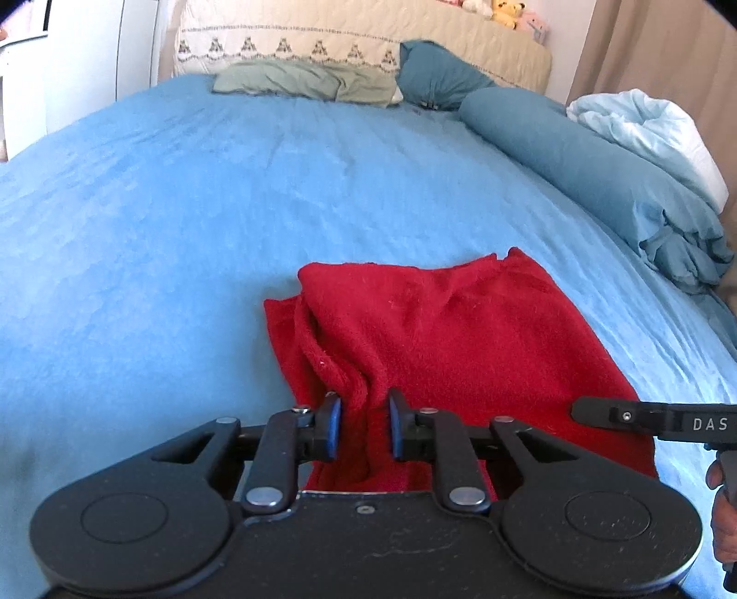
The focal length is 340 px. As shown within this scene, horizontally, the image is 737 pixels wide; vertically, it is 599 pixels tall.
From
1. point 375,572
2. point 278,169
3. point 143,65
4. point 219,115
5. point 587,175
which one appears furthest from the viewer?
point 143,65

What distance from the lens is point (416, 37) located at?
108.9 cm

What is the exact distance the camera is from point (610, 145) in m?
0.47

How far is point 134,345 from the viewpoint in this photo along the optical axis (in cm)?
16.8

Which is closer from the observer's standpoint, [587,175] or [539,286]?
[539,286]

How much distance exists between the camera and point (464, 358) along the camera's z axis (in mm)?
181

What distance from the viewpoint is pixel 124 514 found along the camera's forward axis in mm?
45

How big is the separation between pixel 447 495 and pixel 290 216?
295mm

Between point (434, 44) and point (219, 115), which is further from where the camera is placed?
point (434, 44)

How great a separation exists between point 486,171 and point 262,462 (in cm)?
66.7

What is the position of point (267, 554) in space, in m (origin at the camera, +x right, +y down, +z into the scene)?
(-0.016, 0.039, 0.045)

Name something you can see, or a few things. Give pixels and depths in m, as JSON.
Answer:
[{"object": "red cloth", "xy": [441, 341], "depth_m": 0.190}, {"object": "blue bedspread", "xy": [193, 221], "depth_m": 0.273}]

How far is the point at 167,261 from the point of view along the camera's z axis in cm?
22.8

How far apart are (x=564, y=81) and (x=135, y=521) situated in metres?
1.81

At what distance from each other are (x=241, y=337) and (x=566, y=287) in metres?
0.33

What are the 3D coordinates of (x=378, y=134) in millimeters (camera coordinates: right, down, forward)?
(29, -394, 655)

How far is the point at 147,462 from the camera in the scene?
0.06 meters

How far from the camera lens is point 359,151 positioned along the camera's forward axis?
1.717 feet
